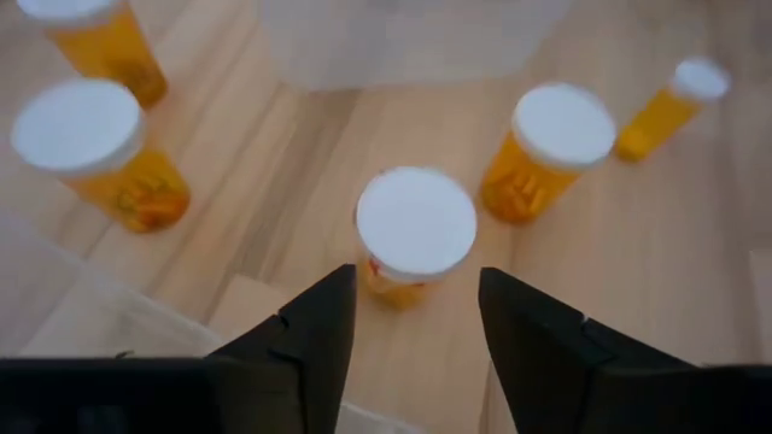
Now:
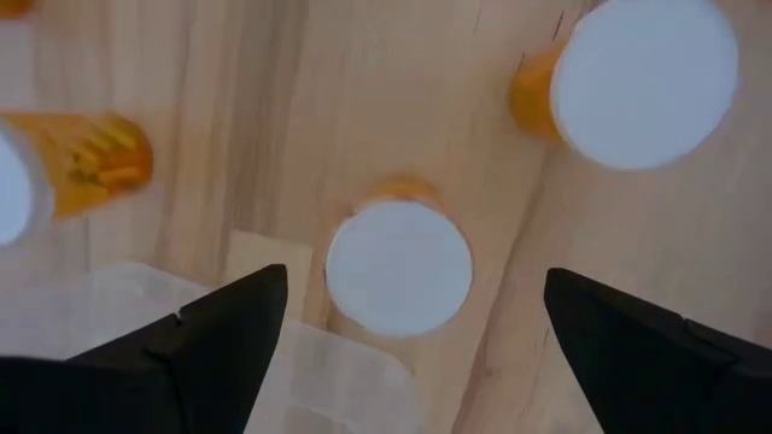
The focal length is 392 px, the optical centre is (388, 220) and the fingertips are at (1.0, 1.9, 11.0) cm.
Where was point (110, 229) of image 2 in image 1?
[115, 256]
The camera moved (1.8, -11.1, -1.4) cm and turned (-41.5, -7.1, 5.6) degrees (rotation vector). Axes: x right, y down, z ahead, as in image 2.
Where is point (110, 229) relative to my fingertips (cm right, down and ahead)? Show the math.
Match in image 1: (115, 256)
Lens distortion: small
With the camera's turn undone = (115, 256) rotated by (41.5, 7.1, -5.6) degrees = (129, -25)
Shift in y = -25 − 229 = -254 px
Pixels from centre = -25 − 220 = -245 px
Depth = (focal length × move down − pixels from centre × move ahead) / shift = (392 × (-11.1) − (-245) × (-1.4)) / (-254) = (-4351.2 − 343) / (-254) = -4694.2 / (-254) = 18.5 cm
Right of the camera ≈ -13.3 cm
Down from the camera ≈ 0.4 cm
From the fingertips = (right, down, depth) − fingertips = (-13.3, 0.4, 18.5) − (1.0, 1.9, 11.0) = (-14.3, -1.5, 7.5) cm
Between the fingers? no
